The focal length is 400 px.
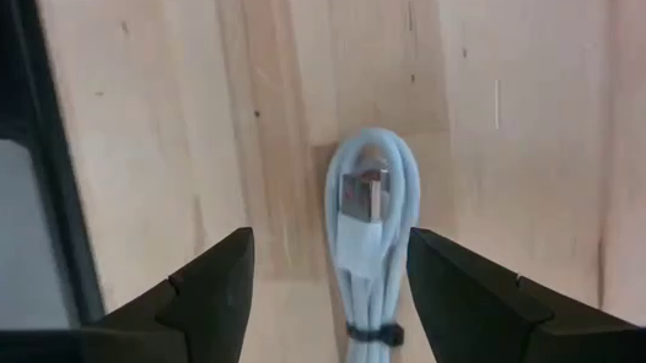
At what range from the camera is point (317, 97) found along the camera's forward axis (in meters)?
0.13

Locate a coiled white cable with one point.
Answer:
(366, 238)

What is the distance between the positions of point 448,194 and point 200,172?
0.277ft

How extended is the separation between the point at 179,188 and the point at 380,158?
0.07 metres

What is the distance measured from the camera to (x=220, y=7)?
0.13m

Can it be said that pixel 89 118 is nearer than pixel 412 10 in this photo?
No

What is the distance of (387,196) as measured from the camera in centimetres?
12.0

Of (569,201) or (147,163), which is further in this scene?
(147,163)

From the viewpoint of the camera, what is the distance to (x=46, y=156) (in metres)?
0.15

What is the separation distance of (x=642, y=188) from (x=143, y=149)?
0.522 feet

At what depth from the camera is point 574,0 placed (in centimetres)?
11.1

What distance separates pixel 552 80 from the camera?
11.5cm

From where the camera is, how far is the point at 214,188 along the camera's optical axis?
0.14m

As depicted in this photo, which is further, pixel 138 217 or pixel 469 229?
pixel 138 217

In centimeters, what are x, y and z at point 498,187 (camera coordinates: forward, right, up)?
(12.3, 5.2, -0.2)

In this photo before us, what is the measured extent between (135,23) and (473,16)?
111 millimetres

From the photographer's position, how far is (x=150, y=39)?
0.14 m

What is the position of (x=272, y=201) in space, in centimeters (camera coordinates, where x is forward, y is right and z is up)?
(13.8, -1.8, -0.7)
